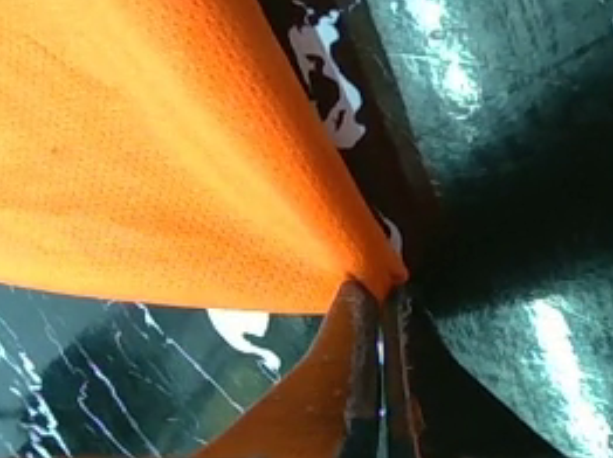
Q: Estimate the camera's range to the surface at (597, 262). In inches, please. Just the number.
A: 4.7
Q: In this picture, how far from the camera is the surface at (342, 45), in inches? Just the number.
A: 4.8
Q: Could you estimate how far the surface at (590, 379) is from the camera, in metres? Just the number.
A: 0.136
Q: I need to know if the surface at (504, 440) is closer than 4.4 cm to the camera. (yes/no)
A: no
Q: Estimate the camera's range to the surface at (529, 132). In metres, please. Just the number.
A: 0.112
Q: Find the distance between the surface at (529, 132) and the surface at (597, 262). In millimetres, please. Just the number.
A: 21
